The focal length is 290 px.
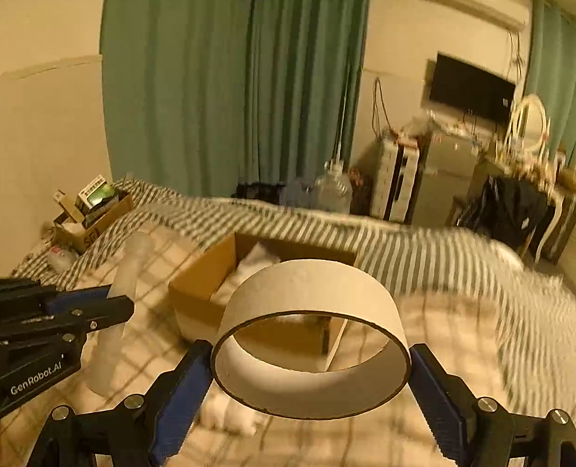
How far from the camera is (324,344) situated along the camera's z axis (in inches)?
11.40

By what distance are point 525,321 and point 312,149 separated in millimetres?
2203

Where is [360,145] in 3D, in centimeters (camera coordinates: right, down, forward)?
(59.3, -74.9, 226.2)

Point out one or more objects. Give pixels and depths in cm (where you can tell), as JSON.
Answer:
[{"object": "checked blanket", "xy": [312, 466], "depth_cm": 18.8}, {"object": "broad white cardboard ring", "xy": [312, 300]}]

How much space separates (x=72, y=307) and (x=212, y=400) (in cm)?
20.3

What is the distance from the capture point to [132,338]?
32.5 cm

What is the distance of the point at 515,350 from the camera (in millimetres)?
350

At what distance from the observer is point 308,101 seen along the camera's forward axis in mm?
2189

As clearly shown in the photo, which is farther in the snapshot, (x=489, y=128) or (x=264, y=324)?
(x=489, y=128)

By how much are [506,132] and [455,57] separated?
0.758 m

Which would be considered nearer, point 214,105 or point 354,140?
point 214,105

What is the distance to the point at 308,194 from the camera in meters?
2.069

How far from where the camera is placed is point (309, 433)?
234 millimetres

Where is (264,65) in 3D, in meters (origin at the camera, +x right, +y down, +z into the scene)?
(-0.223, -1.417, 2.094)

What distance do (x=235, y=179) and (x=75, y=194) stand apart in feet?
5.588

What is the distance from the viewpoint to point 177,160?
146.6cm

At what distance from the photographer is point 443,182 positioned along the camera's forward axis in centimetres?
183.7

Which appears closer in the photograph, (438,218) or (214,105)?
(214,105)
